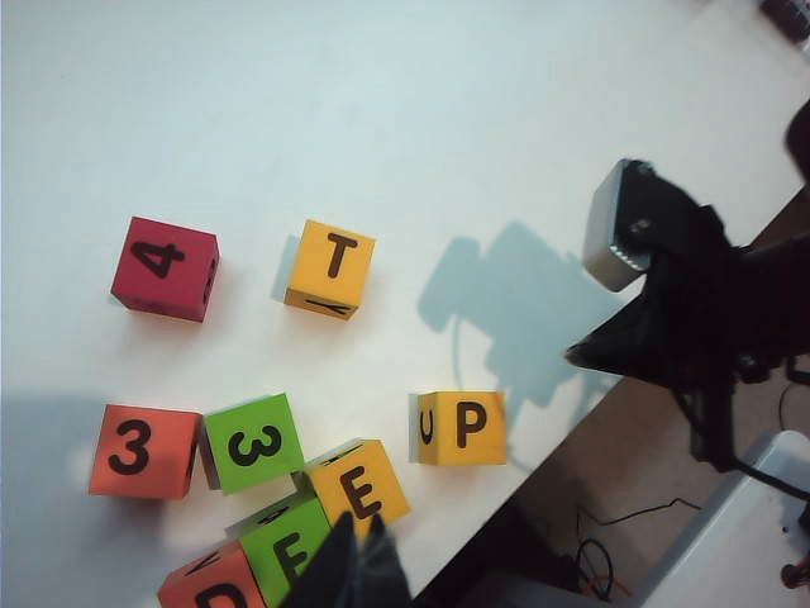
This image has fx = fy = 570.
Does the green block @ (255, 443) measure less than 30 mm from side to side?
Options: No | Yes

No

